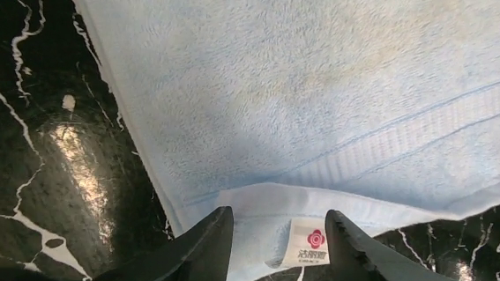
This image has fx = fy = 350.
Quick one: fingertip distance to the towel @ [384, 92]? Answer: 9.6 centimeters
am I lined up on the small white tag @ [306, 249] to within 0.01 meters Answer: No
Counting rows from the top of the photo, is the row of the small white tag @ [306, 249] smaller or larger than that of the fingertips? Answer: Larger
